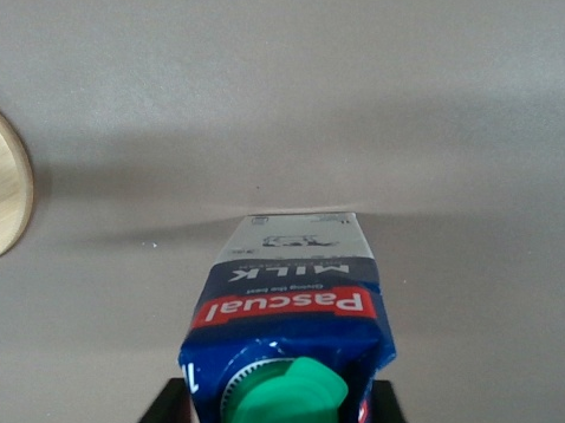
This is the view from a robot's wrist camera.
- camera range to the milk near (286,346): 12.6 cm
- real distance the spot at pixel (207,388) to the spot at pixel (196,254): 19.7 cm
